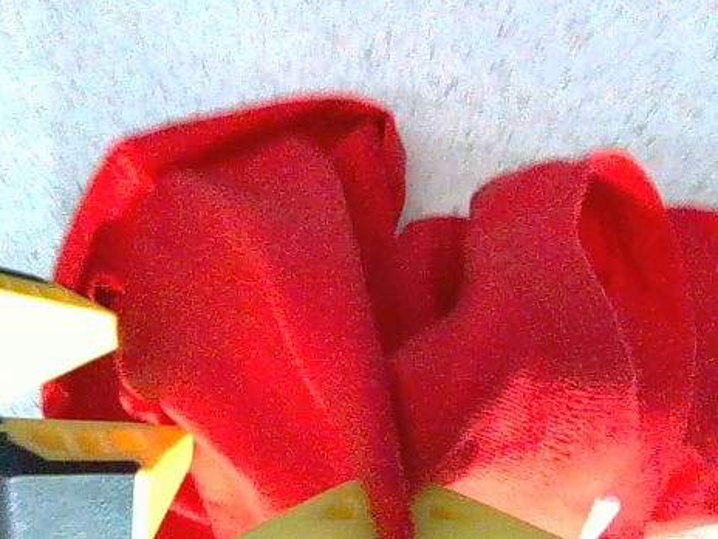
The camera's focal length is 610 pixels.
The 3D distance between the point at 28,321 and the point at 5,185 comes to 196mm.
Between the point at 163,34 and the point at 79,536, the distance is 324mm.
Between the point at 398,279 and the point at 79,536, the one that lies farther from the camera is the point at 398,279.
